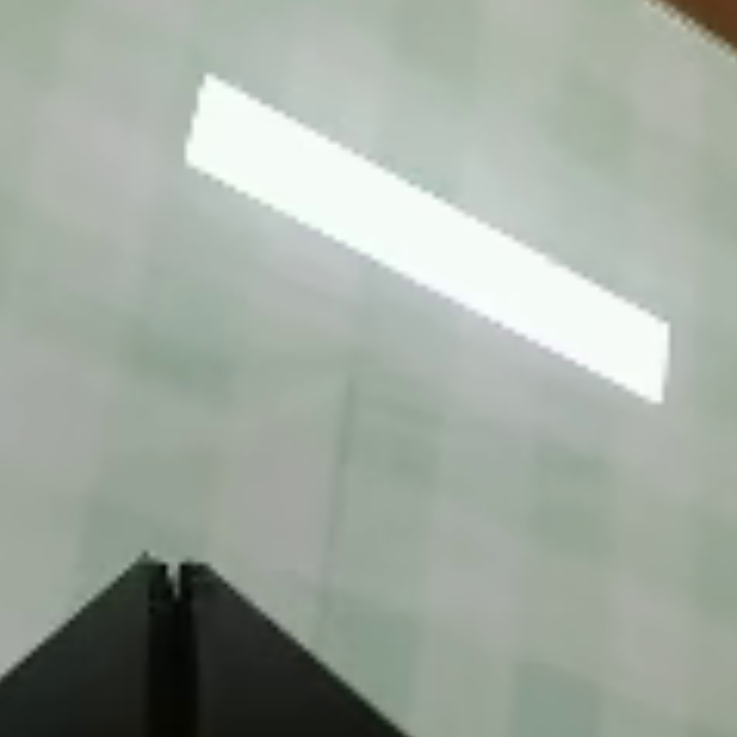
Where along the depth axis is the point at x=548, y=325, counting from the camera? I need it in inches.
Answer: 21 in
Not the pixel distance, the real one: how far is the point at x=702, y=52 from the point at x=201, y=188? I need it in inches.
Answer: 11 in
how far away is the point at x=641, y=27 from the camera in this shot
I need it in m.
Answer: 0.63 m
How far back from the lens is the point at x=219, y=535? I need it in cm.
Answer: 42 cm
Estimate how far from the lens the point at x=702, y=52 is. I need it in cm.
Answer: 65 cm
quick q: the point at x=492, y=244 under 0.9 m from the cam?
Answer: yes
